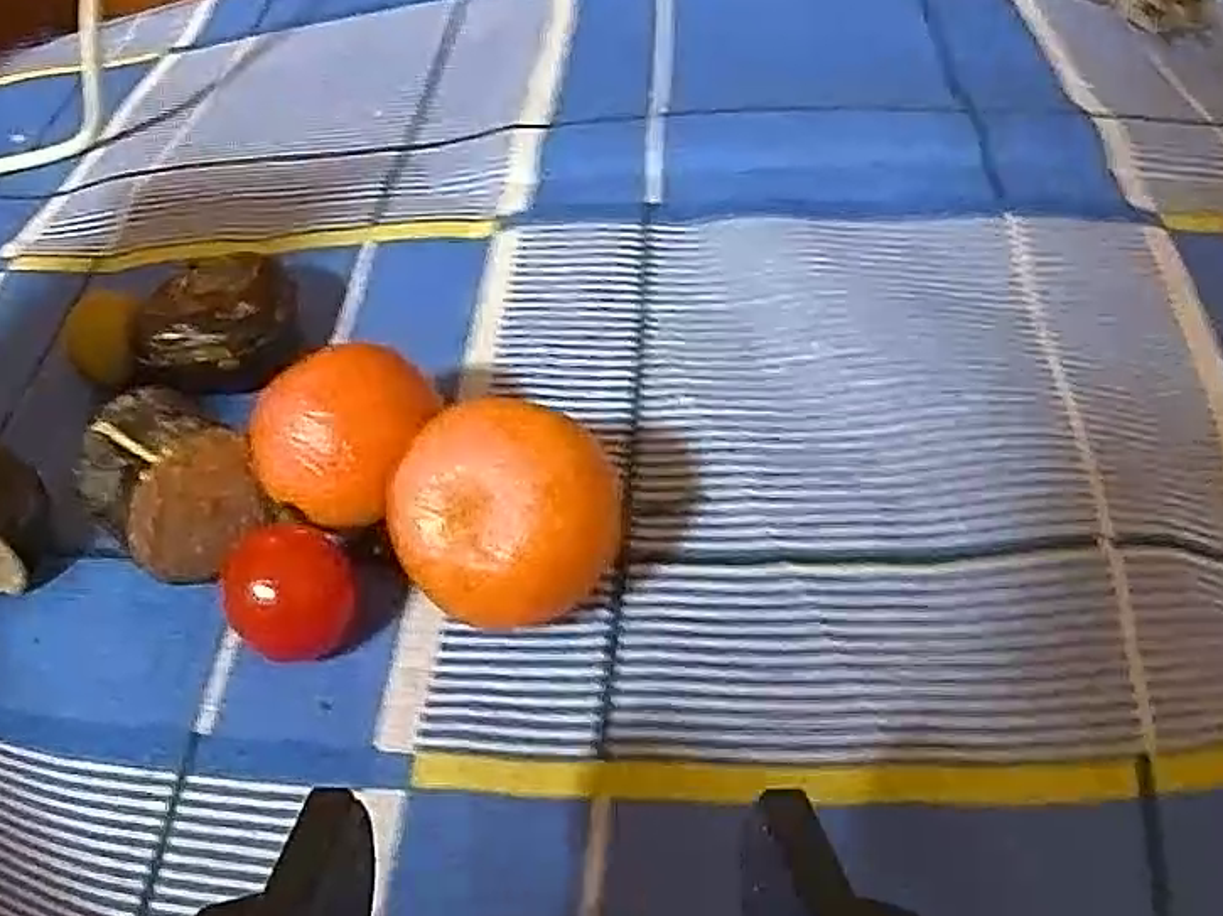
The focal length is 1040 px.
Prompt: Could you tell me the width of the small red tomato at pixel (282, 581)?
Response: about 0.026 m

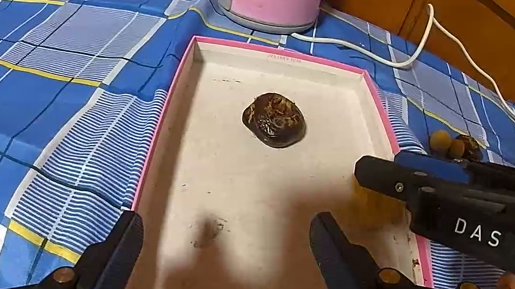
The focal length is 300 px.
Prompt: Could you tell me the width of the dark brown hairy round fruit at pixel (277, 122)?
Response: about 0.049 m

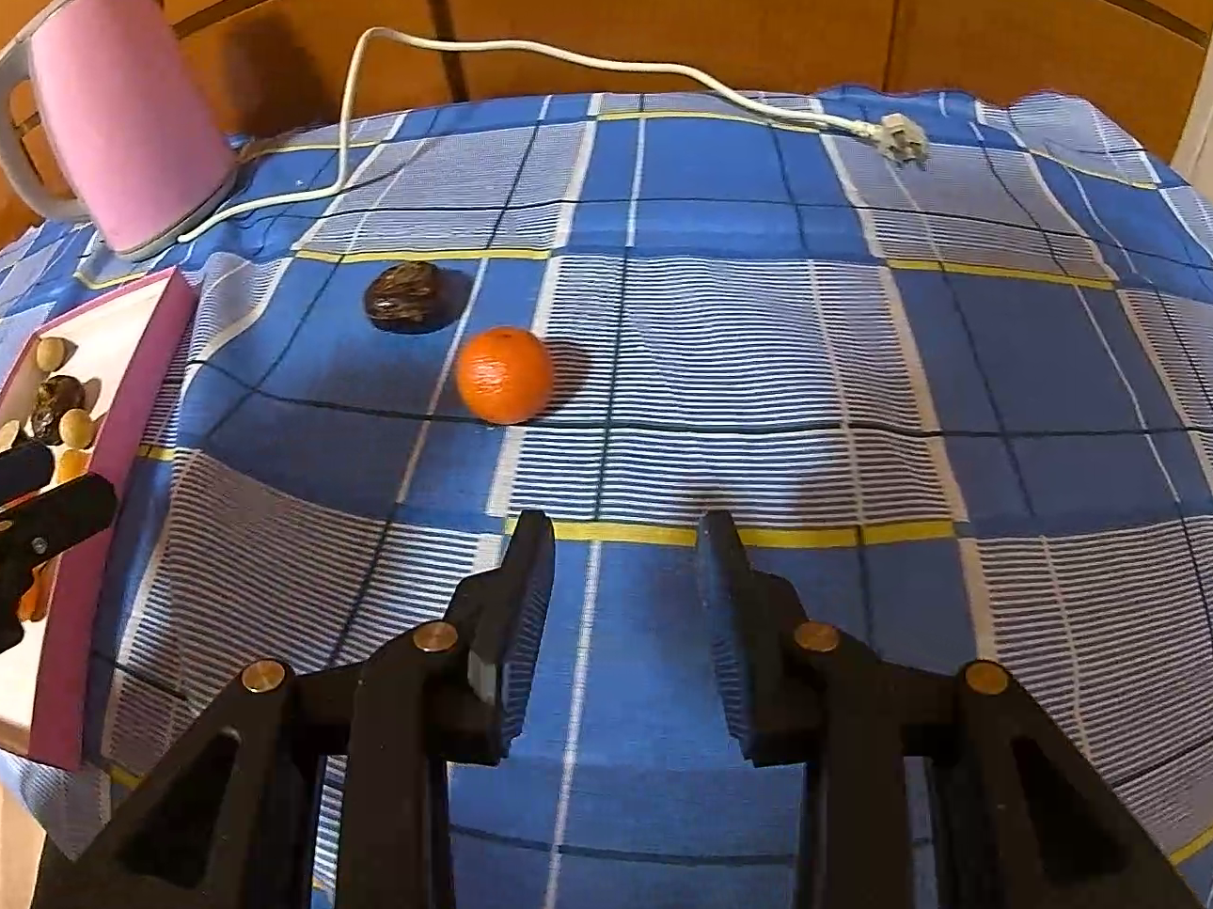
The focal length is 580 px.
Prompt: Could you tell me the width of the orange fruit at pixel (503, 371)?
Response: about 0.039 m

